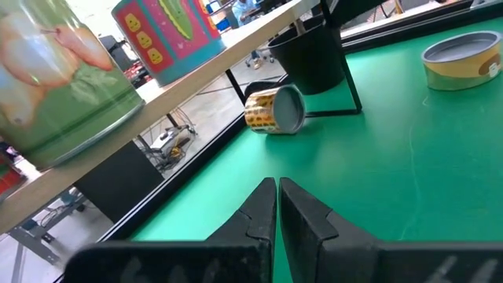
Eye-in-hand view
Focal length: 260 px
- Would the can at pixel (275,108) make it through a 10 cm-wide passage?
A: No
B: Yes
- B
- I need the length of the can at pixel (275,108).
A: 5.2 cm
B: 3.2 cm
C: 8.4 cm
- C
